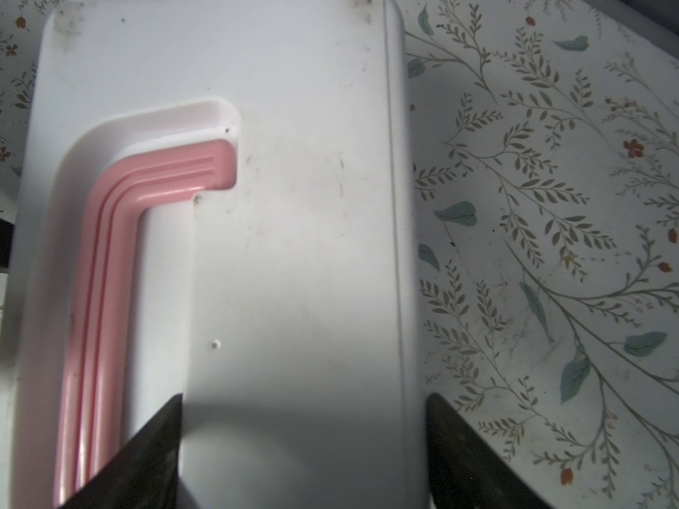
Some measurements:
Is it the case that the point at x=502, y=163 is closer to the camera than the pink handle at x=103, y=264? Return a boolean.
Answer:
False
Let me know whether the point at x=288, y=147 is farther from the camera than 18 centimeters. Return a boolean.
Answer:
False
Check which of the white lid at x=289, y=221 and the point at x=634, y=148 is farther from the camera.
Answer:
The point at x=634, y=148
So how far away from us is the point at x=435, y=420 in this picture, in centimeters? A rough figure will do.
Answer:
9 centimeters
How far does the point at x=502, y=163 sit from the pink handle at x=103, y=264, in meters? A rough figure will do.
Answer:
0.26 meters
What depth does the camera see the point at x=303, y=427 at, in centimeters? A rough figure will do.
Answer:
8 centimeters
